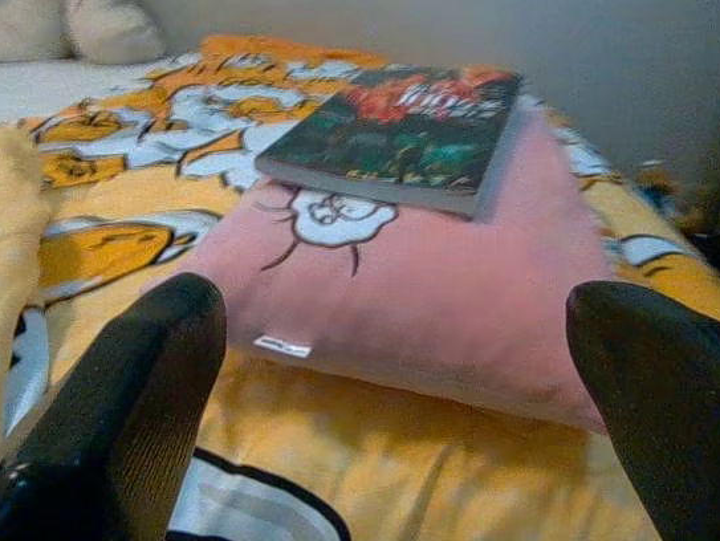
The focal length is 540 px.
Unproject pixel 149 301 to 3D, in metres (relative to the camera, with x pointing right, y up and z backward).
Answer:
(-0.033, -0.005, -0.084)

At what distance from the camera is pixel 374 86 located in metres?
0.445

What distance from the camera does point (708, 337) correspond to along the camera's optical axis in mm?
74

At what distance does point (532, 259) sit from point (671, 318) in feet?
0.728

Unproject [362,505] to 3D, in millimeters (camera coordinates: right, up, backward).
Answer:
(1, -126, -294)

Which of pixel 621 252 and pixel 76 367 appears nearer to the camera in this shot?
pixel 76 367

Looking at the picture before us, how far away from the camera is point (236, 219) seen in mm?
323

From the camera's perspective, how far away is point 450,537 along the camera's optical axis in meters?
0.291

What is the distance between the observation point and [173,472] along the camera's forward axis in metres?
0.076

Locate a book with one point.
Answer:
(403,127)

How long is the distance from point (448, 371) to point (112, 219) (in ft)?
1.201

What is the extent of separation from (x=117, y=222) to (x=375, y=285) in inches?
12.48

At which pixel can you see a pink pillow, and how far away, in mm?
(436, 288), 280 mm

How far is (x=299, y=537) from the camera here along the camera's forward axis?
29.1cm

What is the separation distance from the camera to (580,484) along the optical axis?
0.297m

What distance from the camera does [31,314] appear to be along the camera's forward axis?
349 millimetres

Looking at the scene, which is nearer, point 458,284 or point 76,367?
point 76,367

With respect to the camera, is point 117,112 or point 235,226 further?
point 117,112

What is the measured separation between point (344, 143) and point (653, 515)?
0.309 metres
